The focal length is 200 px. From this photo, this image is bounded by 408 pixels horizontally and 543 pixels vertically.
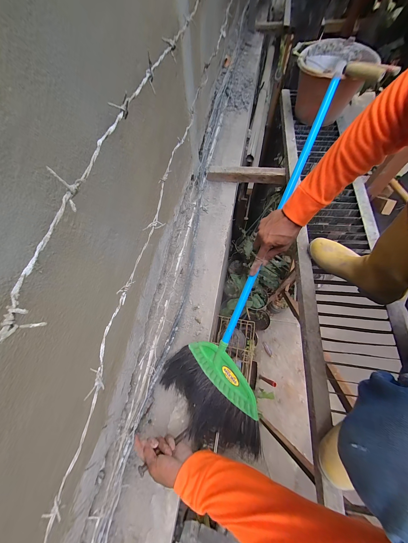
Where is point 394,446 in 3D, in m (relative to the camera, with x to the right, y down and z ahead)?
(0.142, 0.131, 0.148)

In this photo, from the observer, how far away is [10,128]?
17.2 cm

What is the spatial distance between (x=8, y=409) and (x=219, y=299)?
1.62 meters

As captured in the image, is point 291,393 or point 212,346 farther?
point 291,393

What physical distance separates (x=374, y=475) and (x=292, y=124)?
1143 mm

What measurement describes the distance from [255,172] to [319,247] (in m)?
0.47

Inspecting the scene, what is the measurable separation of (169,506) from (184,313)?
47.4 cm

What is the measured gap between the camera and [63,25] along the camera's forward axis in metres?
0.20

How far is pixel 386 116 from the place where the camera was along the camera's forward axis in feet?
1.00

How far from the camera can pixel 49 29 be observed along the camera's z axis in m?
0.19

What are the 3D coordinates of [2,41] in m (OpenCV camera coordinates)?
(-0.160, -0.182, 0.157)

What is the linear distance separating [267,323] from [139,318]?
1.73 meters

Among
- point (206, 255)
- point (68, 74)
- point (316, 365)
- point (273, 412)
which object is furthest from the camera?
point (273, 412)

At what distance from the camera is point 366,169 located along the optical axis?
366 millimetres

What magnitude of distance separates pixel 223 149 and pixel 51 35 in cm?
93.5

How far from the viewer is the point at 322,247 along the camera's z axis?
603 millimetres

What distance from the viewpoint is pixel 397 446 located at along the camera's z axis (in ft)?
0.48

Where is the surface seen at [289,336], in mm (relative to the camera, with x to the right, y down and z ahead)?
(1061, 810, 2477)

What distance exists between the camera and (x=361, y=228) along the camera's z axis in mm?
682

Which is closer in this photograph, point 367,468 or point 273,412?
point 367,468

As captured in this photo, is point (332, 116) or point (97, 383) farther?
point (332, 116)

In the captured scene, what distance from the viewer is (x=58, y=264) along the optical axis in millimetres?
242

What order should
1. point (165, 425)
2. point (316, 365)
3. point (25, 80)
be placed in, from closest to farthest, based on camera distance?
point (25, 80) → point (316, 365) → point (165, 425)
